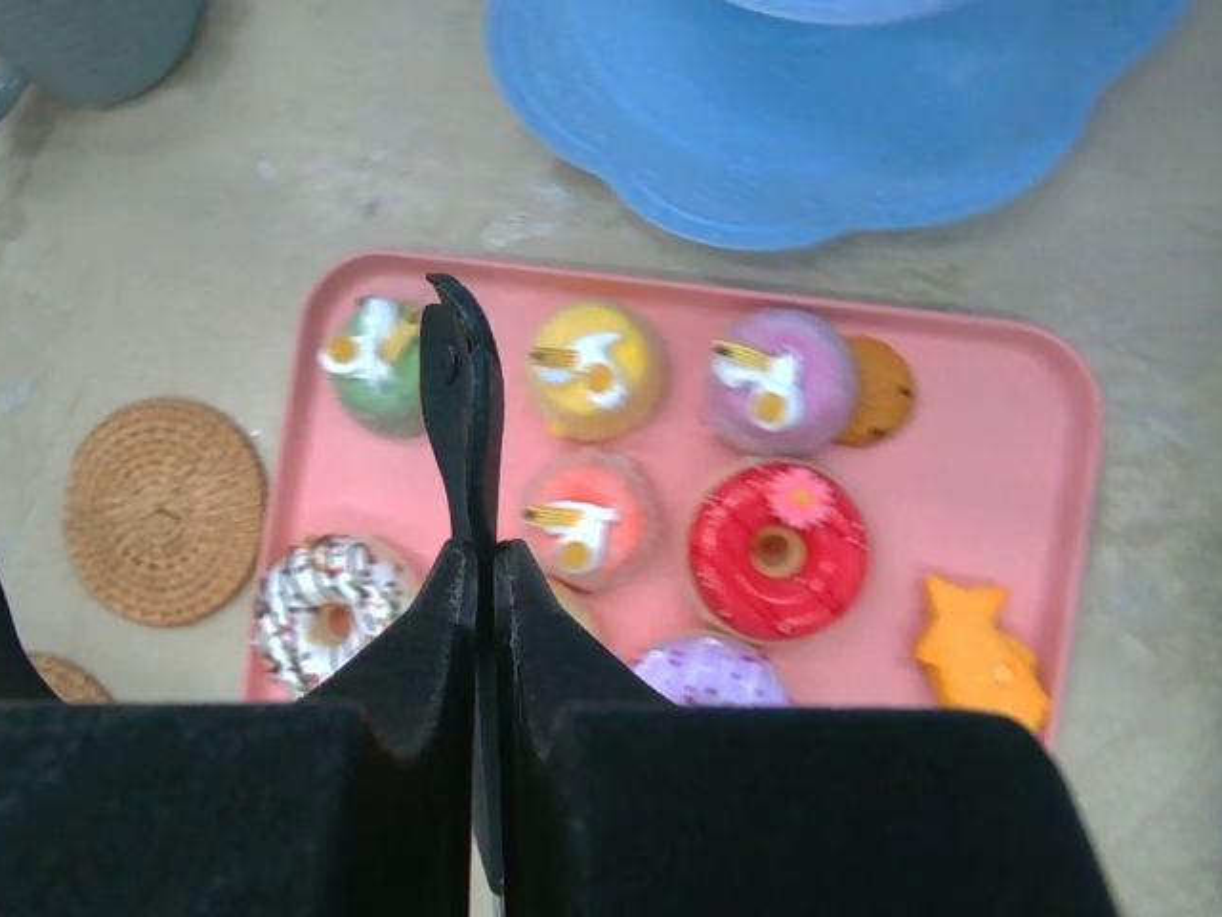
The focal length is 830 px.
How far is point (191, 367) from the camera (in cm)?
36.8
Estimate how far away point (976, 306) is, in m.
0.311
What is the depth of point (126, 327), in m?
0.375
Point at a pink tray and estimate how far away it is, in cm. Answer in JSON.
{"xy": [970, 488], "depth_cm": 30.7}
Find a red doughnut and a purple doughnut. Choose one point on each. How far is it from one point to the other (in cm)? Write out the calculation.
Red doughnut: at (774, 533), depth ≈ 29.5 cm
Purple doughnut: at (701, 669), depth ≈ 29.3 cm
Offset in the image plane ≈ 5.5 cm
Depth offset = 29.5 - 29.3 = 0.2 cm
Straight-line distance = √(offset in the image plane² + depth offset²) = √(5.5² + 0.2²) = 5.5 cm
